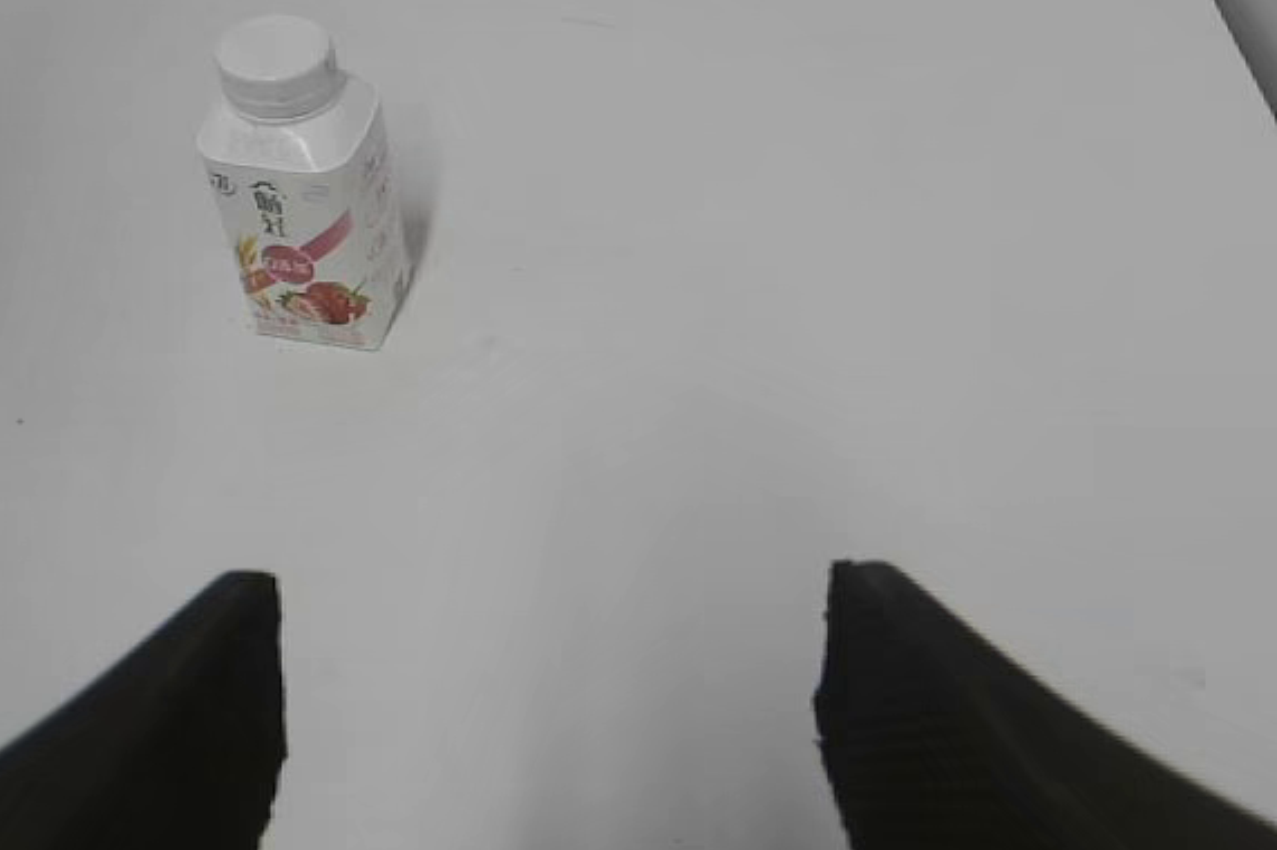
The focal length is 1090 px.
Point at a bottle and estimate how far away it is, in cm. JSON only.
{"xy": [298, 218], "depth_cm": 38.5}
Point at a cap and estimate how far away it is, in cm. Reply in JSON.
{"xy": [276, 63], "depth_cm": 36.0}
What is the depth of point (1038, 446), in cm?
41.4
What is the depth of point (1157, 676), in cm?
36.1
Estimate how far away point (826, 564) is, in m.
0.39
